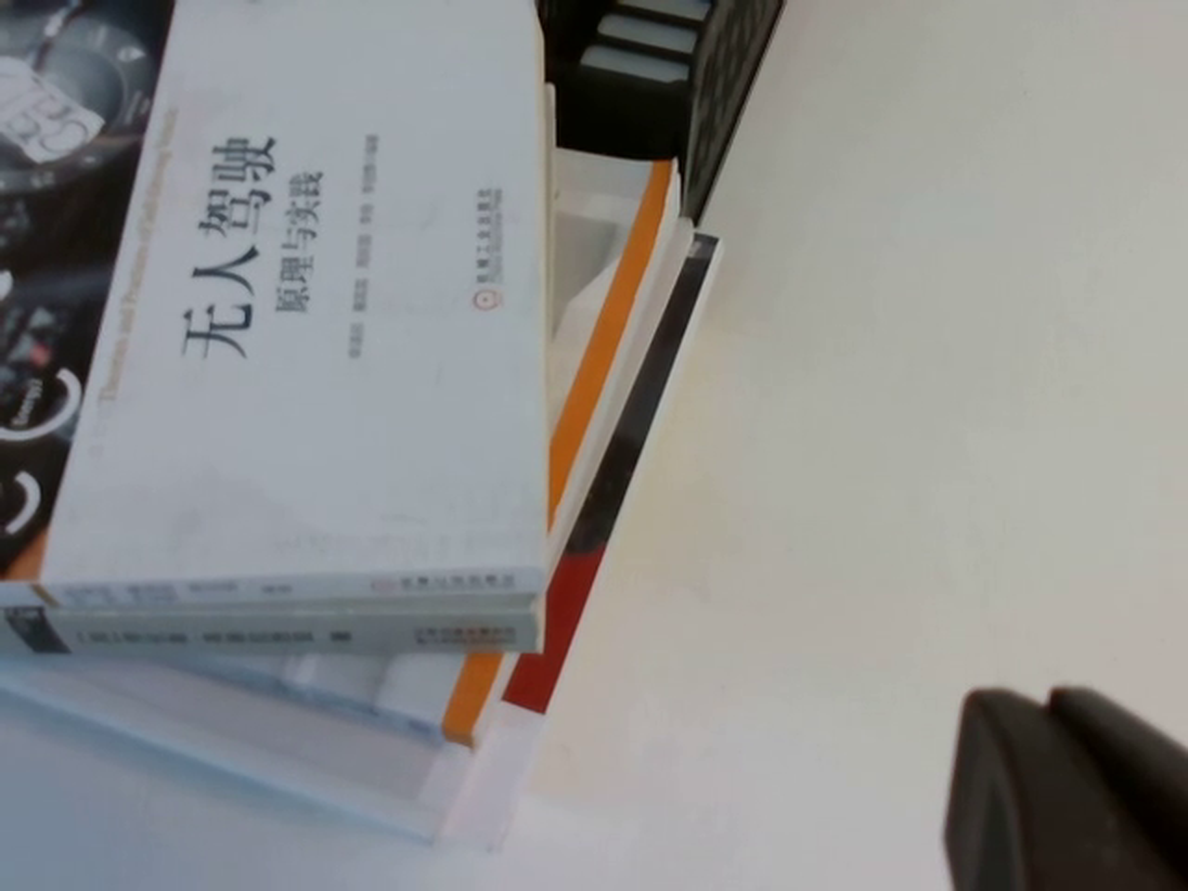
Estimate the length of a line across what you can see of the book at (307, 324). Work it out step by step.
Actual size ~ 10.6 cm
Edges: (101, 324), (546, 324)
Apparent size = 546 - 101 = 445 px
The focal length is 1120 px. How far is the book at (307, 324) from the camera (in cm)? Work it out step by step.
Distance from the camera = focal length * actual size / apparent size = 1120 * 10.6 / 445 = 26.7 cm
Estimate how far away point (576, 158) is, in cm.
35.2
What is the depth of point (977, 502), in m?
0.383
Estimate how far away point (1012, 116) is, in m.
0.485
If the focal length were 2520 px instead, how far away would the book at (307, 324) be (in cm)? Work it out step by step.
Distance from the camera = focal length * actual size / apparent size = 2520 * 10.6 / 445 = 60.0 cm
